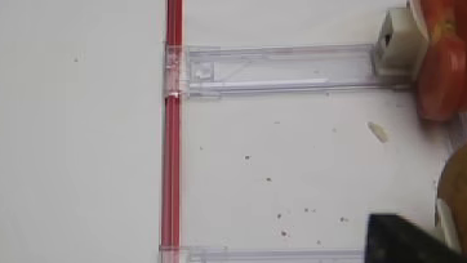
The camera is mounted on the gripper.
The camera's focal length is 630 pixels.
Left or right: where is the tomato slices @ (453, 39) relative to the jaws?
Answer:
right
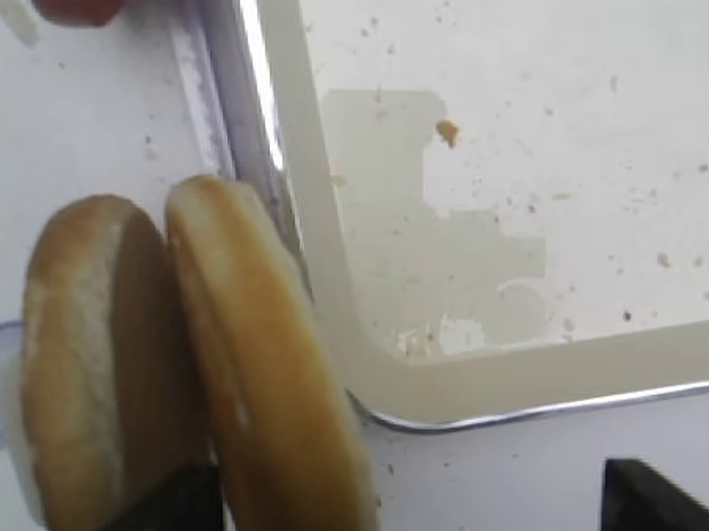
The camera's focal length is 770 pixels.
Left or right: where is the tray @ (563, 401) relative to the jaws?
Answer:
right
